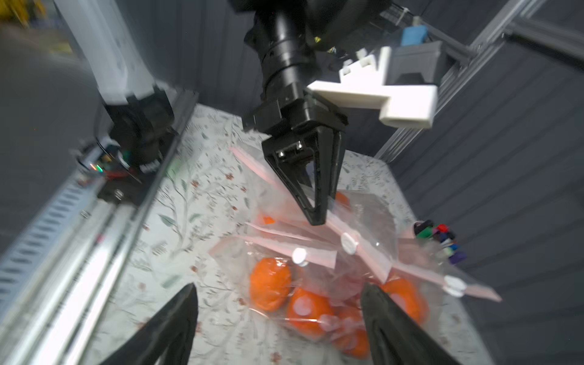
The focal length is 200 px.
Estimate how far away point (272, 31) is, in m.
0.189
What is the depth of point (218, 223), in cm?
39.3
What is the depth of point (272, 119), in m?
0.175
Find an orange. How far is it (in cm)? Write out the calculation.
Pixel: (270, 278)
Edges: (250, 284), (290, 285)
Apparent size = √((290 − 250)² + (285 − 284)²) = 40 px
Actual size ≈ 6.4 cm
Distance = focal length × actual size / apparent size = 200 × 6.4 / 40 = 32.0 cm
